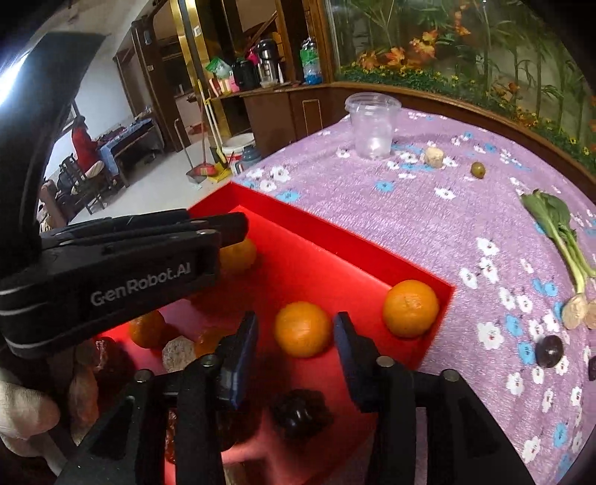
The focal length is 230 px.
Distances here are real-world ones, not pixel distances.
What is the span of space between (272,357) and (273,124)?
1.541 meters

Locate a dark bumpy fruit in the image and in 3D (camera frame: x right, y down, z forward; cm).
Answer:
[300, 412], at (0.3, 7.7, 9.4)

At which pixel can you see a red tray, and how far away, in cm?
[335,239], 17.1 cm

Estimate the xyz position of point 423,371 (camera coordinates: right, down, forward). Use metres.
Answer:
(0.082, 0.072, 0.114)

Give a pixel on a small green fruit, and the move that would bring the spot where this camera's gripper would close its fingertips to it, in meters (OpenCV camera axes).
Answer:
(478, 170), offset (0.261, -0.161, 0.101)

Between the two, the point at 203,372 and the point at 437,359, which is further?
the point at 437,359

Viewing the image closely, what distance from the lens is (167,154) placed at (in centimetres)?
303.8

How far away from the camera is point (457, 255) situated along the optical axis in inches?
6.50

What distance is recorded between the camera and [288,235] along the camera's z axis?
0.208m

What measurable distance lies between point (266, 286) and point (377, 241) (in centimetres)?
10.2

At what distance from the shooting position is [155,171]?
2.601 m

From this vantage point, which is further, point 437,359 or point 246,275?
point 246,275

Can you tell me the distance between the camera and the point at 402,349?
126mm

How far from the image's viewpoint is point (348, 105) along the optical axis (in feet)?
0.805

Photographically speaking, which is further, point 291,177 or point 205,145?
point 205,145

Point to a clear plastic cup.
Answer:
(373, 125)

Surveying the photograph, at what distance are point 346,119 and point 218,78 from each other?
160.9cm

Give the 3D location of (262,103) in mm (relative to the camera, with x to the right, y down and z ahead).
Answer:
(-211, -1006, 1248)

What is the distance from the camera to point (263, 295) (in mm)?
171

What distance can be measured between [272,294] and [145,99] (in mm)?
4932

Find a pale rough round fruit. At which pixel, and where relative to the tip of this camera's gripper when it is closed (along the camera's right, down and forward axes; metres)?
[179, 353], offset (-0.077, 0.027, -0.001)

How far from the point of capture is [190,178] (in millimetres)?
2024
